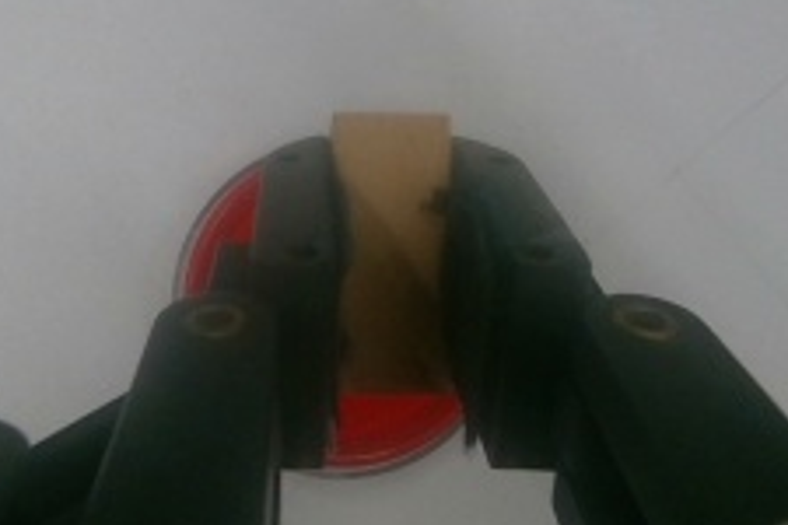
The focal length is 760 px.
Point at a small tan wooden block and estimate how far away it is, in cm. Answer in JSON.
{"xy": [390, 145], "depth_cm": 9.8}
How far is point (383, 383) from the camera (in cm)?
9.8
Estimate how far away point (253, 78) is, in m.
0.206
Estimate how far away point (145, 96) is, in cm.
20.2
